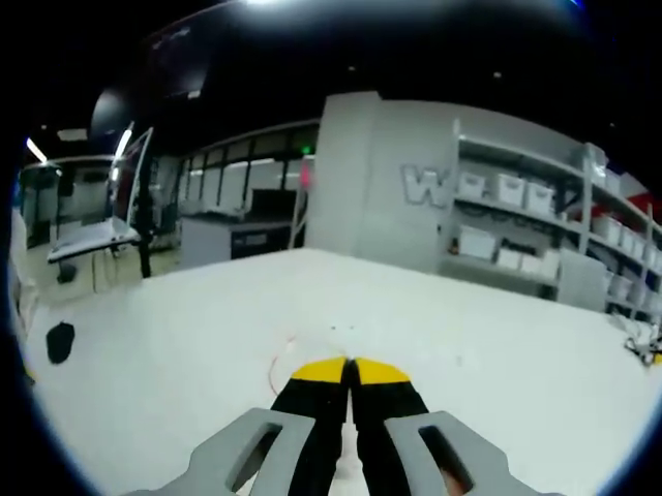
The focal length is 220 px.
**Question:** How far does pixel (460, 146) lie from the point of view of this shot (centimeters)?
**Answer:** around 130.5 centimeters

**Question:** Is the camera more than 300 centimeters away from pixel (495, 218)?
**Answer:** no

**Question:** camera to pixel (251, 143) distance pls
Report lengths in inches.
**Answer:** around 110.8 inches

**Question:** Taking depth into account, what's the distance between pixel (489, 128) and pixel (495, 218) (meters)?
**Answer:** around 0.915 meters

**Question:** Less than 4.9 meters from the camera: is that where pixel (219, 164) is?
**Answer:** yes

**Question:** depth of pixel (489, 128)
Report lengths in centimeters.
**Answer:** around 147.3 centimeters

